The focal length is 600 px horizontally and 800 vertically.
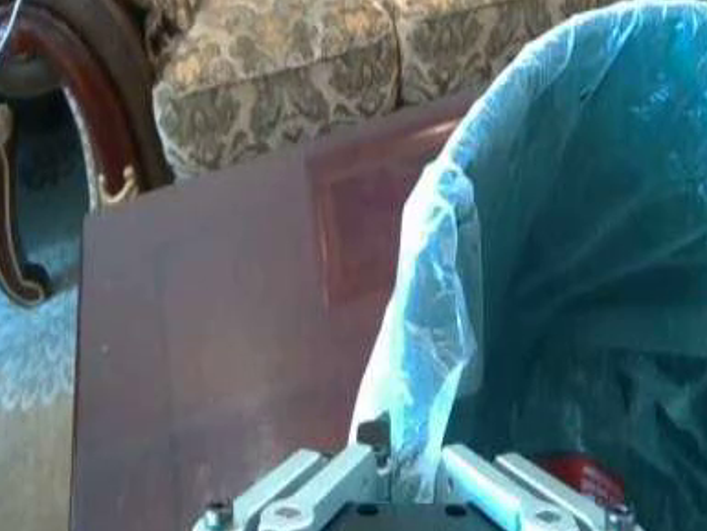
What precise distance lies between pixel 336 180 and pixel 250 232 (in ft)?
0.44

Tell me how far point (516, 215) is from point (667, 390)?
0.399ft

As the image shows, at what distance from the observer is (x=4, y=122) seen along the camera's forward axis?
1.18 meters

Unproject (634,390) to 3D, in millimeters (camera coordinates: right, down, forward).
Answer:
(155, 51, 326)

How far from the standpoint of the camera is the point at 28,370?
136.5cm

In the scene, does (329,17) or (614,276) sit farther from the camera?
(329,17)

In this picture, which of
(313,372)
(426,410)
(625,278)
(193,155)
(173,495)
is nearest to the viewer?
(426,410)

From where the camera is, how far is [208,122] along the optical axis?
1220 mm

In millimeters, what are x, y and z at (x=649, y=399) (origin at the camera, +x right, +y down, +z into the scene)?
(162, 55, 323)

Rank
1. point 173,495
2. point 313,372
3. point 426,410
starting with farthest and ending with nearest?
1. point 313,372
2. point 173,495
3. point 426,410

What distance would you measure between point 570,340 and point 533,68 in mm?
134

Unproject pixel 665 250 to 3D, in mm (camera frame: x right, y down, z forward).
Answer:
(157, -6, 294)

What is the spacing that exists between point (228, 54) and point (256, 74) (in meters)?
0.06

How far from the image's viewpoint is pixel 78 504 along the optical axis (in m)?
0.57

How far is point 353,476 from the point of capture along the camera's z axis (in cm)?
16.7

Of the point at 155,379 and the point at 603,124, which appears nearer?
the point at 603,124

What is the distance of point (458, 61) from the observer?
4.271 feet

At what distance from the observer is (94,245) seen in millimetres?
802

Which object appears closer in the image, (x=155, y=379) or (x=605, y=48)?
(x=605, y=48)

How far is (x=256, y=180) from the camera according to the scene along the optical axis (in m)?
0.86

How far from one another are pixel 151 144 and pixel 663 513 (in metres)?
1.14

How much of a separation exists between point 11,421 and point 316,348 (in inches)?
37.82

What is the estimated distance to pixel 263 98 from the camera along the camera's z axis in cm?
122.6
